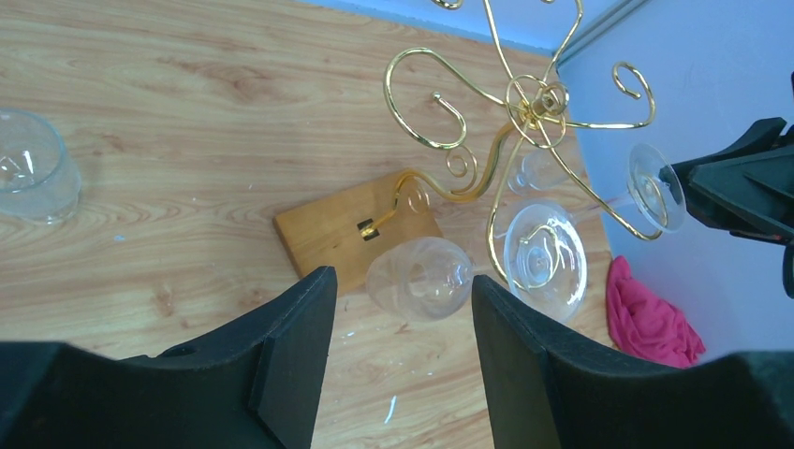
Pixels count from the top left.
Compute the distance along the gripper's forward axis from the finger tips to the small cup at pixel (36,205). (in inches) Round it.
6 in
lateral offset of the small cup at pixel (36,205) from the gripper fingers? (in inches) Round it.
12 in left
